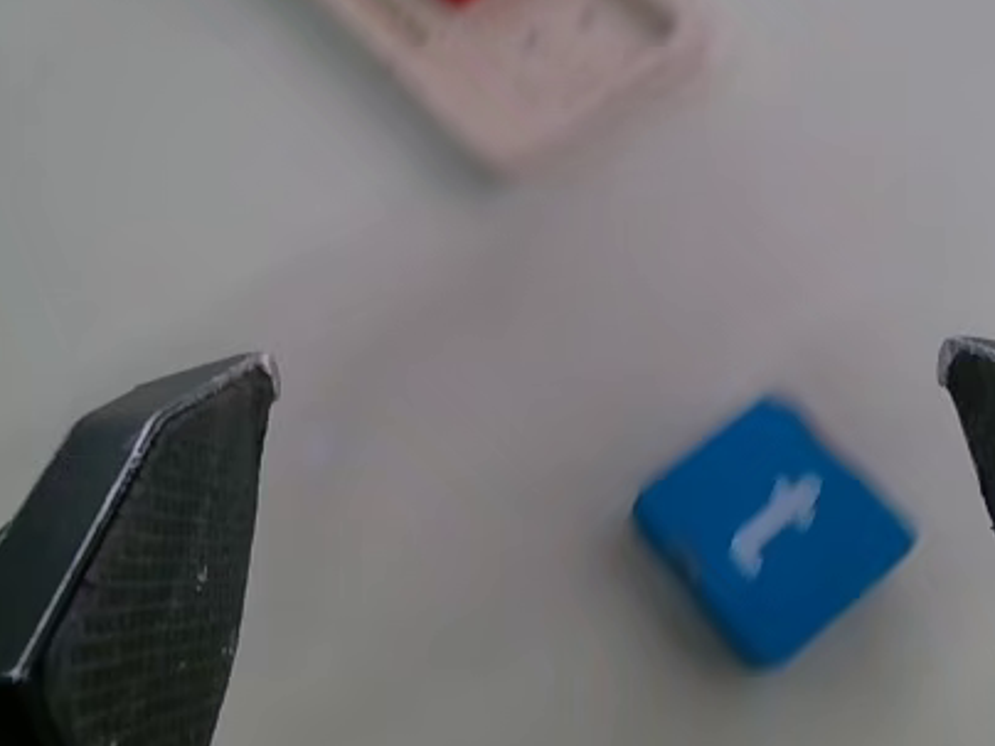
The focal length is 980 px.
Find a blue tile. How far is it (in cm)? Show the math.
Position in the image: (772, 528)
Edge pixels: (698, 449), (841, 612)
Size in pixels = √((841 − 698)² + (612 − 449)²) = 217 px
Real size ≈ 2.8 cm
Distance from the camera = focal length × real size / size in pixels = 980 × 2.8 / 217 = 12.6 cm
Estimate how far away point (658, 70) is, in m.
0.18
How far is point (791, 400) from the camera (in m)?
0.14
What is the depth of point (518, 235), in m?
0.16
